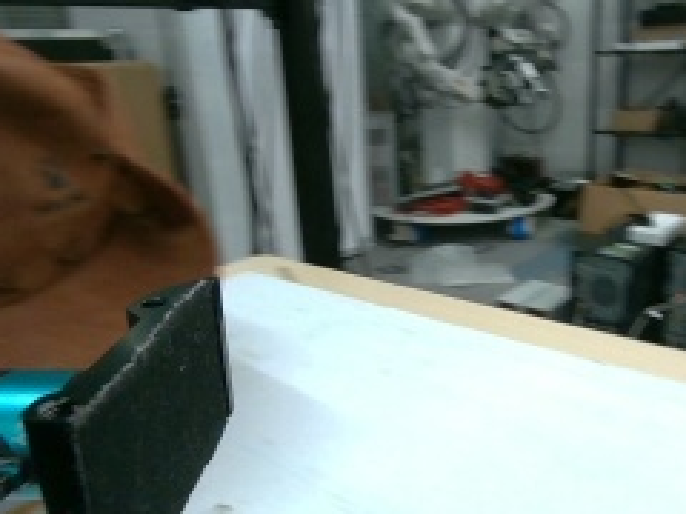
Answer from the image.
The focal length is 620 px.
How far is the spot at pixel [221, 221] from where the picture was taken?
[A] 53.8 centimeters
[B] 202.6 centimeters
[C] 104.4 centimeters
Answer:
[B] 202.6 centimeters
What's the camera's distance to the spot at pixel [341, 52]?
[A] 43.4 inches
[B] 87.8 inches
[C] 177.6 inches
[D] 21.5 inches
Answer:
[B] 87.8 inches
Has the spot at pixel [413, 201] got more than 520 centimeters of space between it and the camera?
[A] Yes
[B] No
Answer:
[B] No
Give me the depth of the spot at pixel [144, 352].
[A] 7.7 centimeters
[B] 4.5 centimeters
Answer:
[A] 7.7 centimeters
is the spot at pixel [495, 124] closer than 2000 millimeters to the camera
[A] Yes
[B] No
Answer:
[B] No
